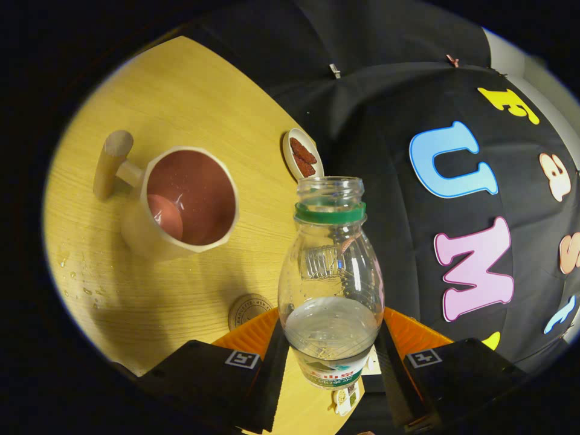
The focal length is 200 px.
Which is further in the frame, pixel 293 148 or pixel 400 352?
pixel 293 148

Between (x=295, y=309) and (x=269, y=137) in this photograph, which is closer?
(x=295, y=309)

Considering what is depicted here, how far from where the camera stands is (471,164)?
1.371 ft

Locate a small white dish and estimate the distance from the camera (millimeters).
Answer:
(302, 155), 560 millimeters

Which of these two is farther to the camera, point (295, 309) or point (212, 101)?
point (212, 101)

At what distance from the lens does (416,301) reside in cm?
46.2

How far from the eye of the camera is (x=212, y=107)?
0.320m

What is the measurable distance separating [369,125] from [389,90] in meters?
0.257

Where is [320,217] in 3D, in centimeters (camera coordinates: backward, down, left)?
(-8.4, 0.0, -1.3)

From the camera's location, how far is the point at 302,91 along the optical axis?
73.7 cm

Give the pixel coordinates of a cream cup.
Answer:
[183,202]

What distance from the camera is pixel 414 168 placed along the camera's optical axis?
0.527 m

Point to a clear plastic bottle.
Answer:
(331,266)

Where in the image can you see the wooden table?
[183, 90]

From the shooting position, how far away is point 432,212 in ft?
1.576

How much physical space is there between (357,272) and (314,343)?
5.3cm

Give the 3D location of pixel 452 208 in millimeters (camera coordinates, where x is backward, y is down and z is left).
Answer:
(-447, -37, -480)

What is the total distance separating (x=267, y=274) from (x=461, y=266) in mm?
550

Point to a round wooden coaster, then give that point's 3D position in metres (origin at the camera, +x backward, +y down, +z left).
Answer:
[248,309], at (-0.244, 0.143, 0.064)

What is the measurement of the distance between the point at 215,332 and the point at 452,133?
0.864 metres

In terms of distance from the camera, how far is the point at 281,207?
450mm

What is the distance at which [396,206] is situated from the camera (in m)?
0.546
